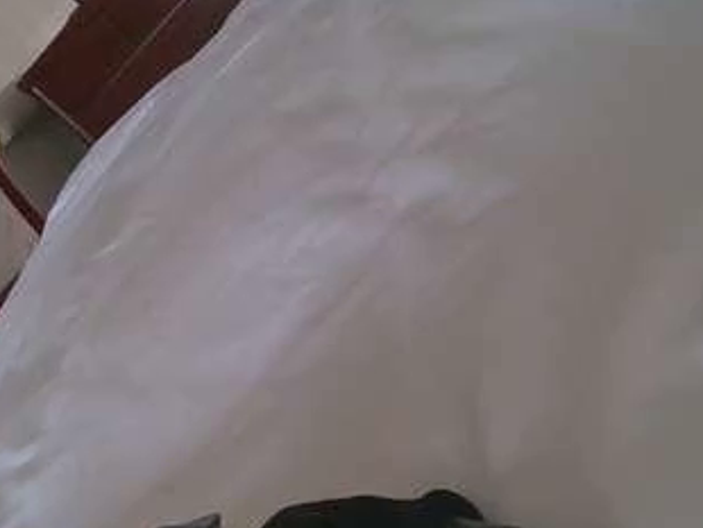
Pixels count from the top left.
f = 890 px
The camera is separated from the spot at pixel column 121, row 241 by 78.0 cm.
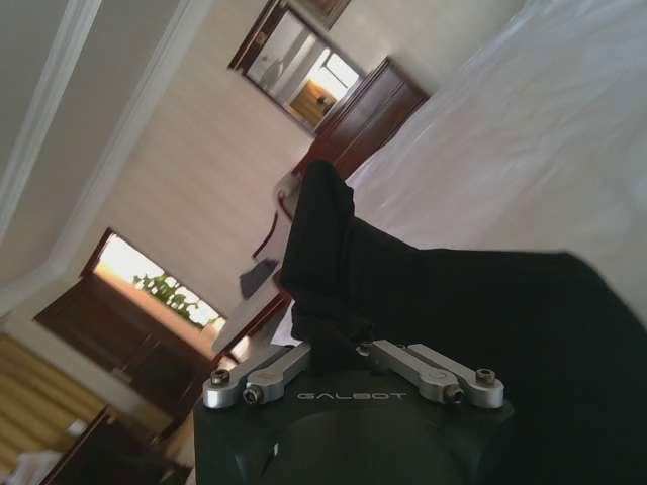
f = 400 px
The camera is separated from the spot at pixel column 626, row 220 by 30.4 cm.
